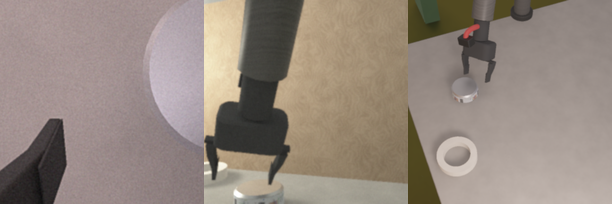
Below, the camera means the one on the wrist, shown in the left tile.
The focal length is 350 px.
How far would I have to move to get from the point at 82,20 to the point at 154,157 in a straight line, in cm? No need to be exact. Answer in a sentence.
They're about 9 cm apart.

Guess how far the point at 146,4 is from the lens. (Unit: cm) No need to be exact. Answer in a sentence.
I'd estimate 21 cm.

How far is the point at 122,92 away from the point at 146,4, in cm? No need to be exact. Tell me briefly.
approx 5 cm

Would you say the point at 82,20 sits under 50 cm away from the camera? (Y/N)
Y.

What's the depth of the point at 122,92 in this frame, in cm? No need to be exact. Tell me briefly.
Somewhere near 21 cm.

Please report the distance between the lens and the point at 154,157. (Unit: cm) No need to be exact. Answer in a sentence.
The point at 154,157 sits about 20 cm away.

